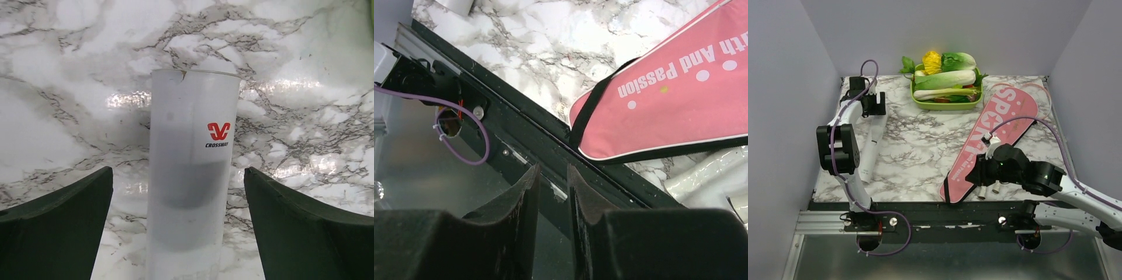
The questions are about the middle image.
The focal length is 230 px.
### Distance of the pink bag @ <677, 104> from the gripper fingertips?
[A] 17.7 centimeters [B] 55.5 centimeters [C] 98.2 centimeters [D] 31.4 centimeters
[A] 17.7 centimeters

